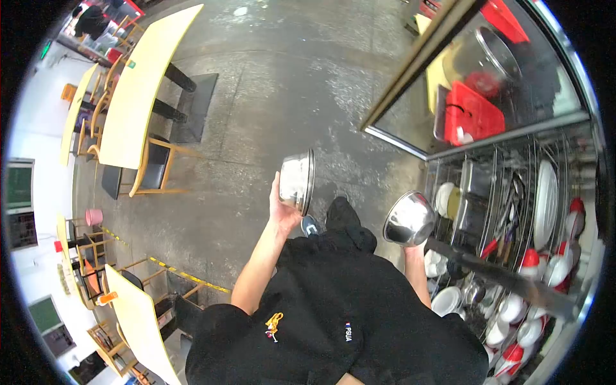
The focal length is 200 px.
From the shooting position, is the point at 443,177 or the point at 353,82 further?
the point at 353,82

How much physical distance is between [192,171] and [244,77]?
3.035ft

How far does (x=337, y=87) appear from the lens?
4.616 feet

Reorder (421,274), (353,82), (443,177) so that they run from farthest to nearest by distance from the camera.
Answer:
(353,82), (443,177), (421,274)

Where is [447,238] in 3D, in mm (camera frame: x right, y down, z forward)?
(1043, 327, 1188)

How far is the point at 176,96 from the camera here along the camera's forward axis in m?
1.446

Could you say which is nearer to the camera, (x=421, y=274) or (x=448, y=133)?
(x=421, y=274)

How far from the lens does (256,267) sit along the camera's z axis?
1.396 ft

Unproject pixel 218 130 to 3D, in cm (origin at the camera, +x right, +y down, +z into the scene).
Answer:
(-75.6, -54.1, 146.5)

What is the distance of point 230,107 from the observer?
144.9 cm

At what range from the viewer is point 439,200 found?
115.3cm

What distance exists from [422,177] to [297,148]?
3.316ft

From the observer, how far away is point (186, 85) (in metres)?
1.384

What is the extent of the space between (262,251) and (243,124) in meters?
1.294

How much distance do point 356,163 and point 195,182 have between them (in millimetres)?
1295

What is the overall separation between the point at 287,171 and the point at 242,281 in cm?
26.7

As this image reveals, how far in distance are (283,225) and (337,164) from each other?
1054 millimetres

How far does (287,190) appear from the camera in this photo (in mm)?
414

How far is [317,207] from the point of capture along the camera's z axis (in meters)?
1.430

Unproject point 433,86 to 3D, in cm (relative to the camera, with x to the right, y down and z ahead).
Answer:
(78.5, -68.6, 91.8)

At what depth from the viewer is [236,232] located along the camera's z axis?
148.6 cm

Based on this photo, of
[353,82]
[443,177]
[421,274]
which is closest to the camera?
[421,274]

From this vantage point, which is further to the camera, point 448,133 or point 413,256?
point 448,133
